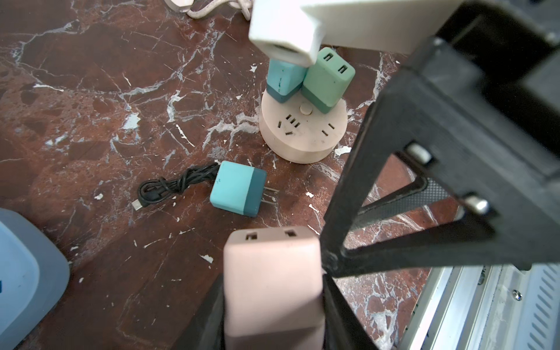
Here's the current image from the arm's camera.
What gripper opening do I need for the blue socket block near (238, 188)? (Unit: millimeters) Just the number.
44
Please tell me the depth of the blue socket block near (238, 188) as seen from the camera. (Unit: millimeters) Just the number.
179
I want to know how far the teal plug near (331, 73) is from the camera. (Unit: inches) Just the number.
7.3
